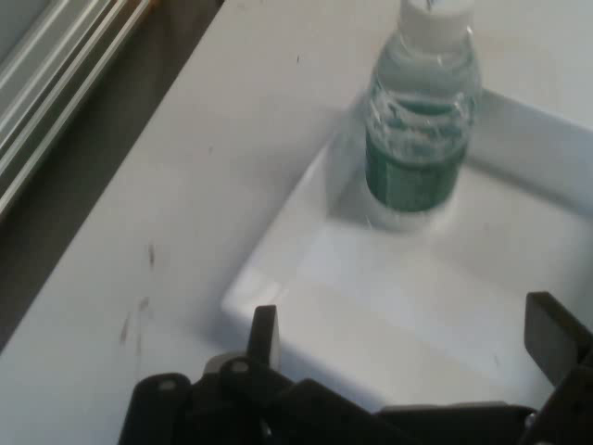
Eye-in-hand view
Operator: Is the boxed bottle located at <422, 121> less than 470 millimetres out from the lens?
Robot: Yep.
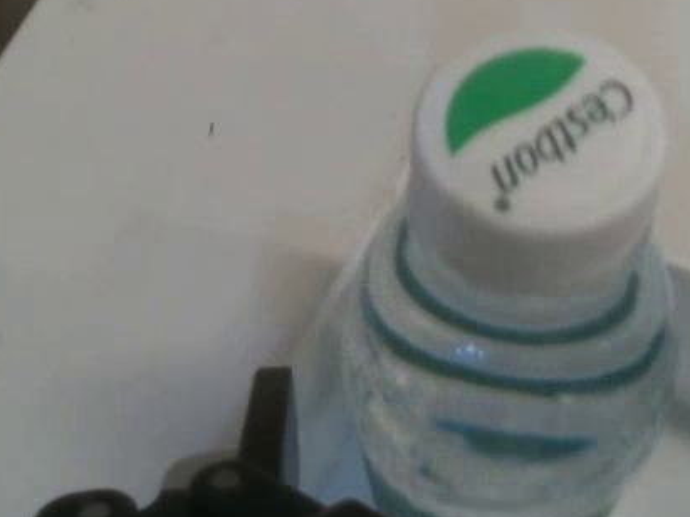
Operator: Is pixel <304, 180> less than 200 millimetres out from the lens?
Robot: Nope.
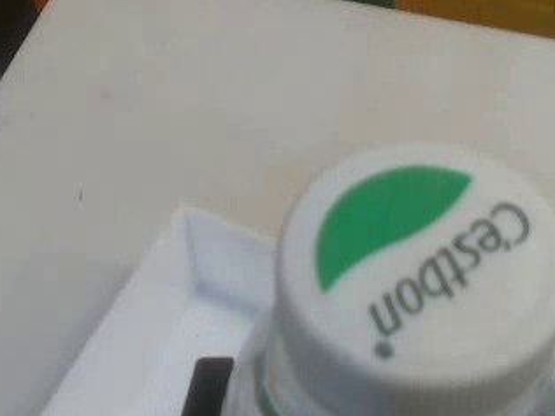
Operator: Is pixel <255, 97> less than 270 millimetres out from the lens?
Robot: Nope.
